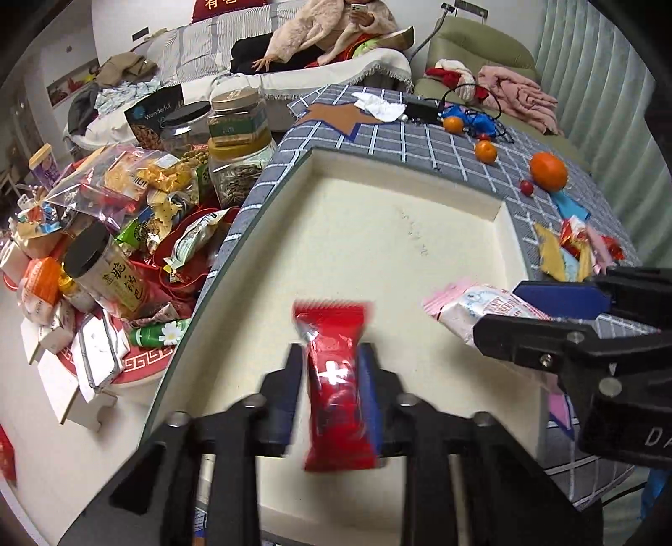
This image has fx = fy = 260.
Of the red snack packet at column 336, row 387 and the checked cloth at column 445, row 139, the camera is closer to the red snack packet.
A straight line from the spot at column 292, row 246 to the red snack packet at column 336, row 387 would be 0.125 meters long.
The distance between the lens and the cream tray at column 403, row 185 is 0.237 meters.
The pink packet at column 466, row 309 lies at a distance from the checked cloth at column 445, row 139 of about 0.369 meters.
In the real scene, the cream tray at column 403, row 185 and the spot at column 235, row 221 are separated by 0.165 meters, point to point.
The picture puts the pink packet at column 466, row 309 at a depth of 0.101 meters.
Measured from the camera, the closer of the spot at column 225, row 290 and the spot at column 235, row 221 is the spot at column 225, row 290.
